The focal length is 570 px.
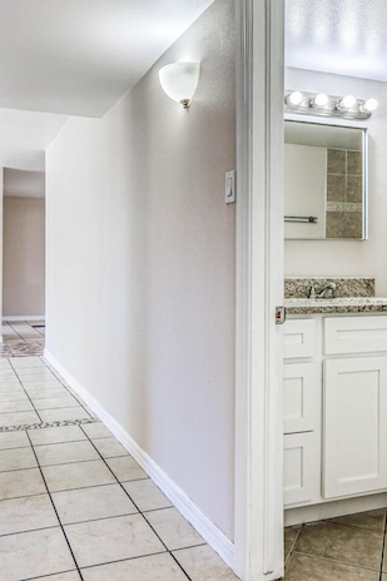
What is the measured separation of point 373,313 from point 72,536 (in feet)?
5.07

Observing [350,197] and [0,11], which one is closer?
[0,11]

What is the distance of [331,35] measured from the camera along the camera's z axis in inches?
105

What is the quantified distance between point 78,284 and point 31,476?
2.00m

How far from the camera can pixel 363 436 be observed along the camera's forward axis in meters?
2.51

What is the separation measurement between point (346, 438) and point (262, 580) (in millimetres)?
722

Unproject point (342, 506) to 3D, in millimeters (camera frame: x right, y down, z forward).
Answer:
(651, 942, 2580)

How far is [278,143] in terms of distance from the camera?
1956mm

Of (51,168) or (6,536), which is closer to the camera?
(6,536)

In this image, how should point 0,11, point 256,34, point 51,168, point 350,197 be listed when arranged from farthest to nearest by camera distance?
point 51,168, point 350,197, point 0,11, point 256,34

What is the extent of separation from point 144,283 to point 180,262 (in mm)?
535

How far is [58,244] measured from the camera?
218 inches

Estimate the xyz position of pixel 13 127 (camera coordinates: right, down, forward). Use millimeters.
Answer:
(-1651, -1502, 5079)

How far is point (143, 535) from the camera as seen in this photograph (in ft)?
7.61

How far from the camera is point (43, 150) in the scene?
628 centimetres

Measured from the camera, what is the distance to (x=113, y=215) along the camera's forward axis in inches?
140

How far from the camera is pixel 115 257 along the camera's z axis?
11.6 ft

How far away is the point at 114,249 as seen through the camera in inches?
140

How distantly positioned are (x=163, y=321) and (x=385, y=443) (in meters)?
1.13

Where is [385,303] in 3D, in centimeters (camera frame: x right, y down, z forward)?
(83, 5, 252)

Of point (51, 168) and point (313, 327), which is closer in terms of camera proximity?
point (313, 327)

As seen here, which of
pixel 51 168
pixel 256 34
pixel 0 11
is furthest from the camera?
pixel 51 168

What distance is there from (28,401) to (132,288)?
5.69 ft
